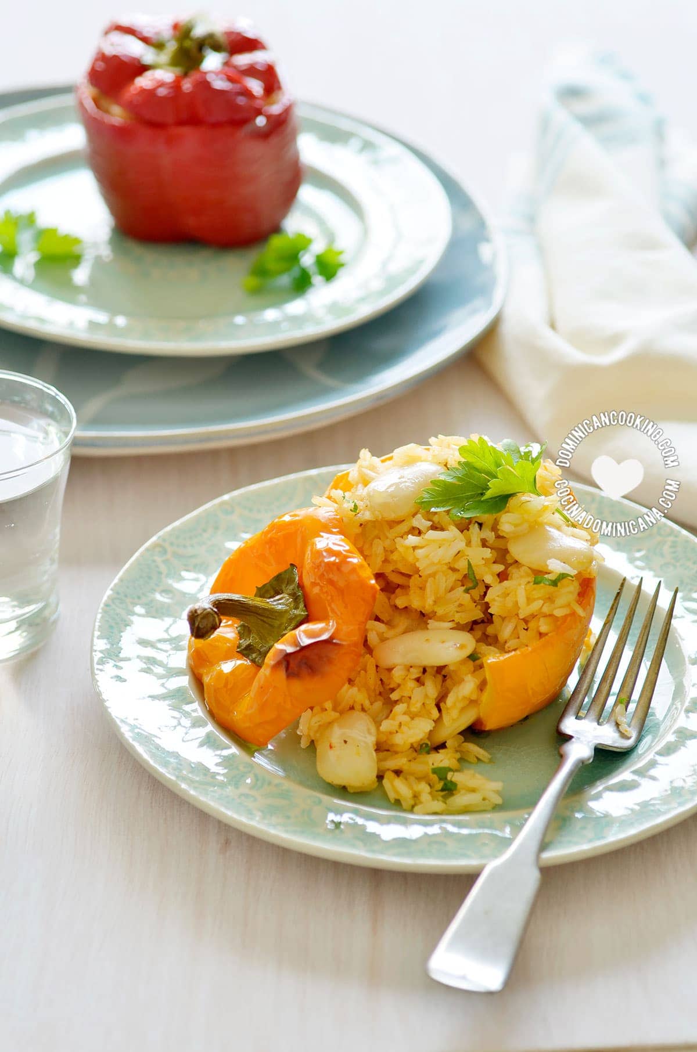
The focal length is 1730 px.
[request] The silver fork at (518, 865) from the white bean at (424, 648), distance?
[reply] 9 cm
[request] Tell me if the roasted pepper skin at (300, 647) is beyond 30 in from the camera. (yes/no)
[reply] no
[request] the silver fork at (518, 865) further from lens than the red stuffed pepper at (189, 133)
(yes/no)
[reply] no
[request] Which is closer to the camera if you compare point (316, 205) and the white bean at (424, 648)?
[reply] the white bean at (424, 648)
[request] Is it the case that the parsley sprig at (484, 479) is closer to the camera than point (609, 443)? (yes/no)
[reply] yes
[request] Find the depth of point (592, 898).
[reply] 51 cm
